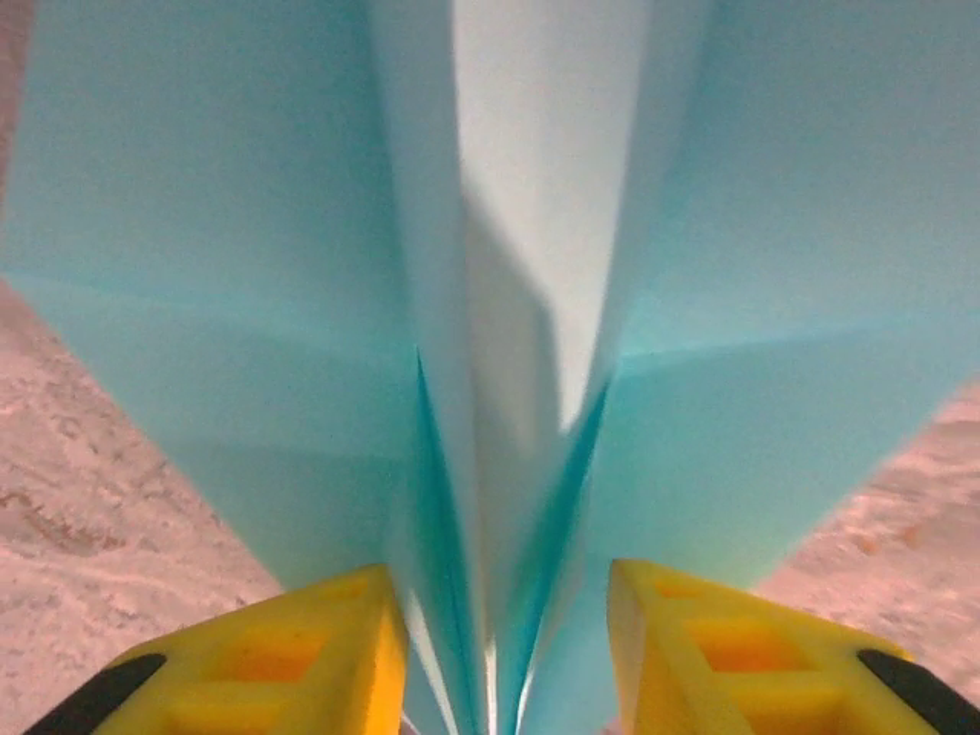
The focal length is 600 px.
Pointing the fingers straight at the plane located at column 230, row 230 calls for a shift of four centimetres to the left and five centimetres up.
